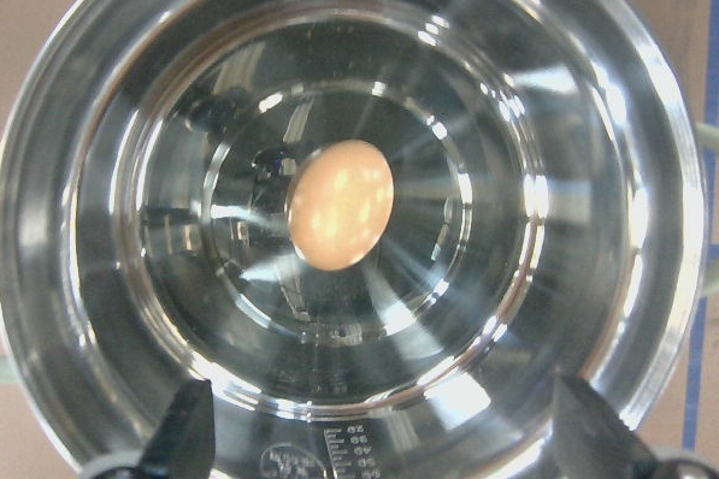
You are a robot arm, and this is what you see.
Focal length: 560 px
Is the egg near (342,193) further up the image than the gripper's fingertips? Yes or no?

yes

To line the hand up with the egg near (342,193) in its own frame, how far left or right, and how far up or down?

left: 0.010 m / up: 0.048 m

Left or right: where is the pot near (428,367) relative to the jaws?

right

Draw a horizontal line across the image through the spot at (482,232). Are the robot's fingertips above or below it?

below

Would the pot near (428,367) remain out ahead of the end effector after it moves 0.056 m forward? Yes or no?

yes

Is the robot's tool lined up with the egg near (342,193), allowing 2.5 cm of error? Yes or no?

no

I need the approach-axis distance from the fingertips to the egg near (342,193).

0.089 m

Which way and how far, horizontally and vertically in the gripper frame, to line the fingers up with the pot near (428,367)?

right: 0.032 m / down: 0.039 m

